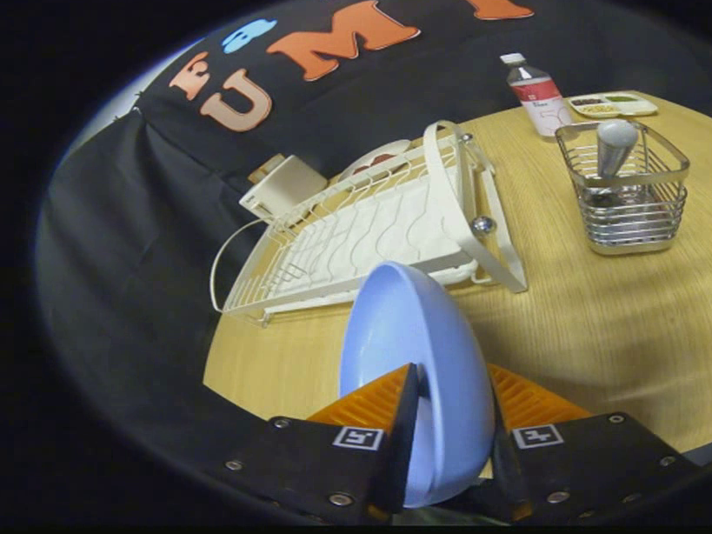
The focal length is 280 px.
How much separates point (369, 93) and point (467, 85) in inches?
9.66

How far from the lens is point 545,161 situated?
0.874ft

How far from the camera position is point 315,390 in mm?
333

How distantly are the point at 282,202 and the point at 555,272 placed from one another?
1.932ft

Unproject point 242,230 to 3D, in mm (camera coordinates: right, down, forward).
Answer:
(-483, -167, 1123)

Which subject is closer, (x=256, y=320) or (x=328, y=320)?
(x=328, y=320)

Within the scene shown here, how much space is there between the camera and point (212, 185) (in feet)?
3.335

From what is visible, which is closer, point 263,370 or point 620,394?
point 620,394

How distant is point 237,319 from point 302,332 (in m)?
0.289

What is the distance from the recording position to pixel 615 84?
0.276 m

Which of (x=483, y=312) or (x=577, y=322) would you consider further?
(x=483, y=312)

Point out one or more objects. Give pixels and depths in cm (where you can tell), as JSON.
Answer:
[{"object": "wooden table", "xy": [658, 330], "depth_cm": 11.5}, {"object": "cream-coloured box", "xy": [283, 186], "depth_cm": 64.3}, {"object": "wire basket", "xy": [629, 199]}, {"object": "dish rack", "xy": [362, 234], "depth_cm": 43.1}]

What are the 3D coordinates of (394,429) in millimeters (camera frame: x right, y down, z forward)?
(9, 67, 87)

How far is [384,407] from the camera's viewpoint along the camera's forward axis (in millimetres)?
102

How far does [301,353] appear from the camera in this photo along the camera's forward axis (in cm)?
38.5

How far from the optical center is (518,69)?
23.6 centimetres

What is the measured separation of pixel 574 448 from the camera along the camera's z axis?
4.6cm

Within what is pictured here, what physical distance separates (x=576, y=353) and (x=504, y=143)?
0.336 metres
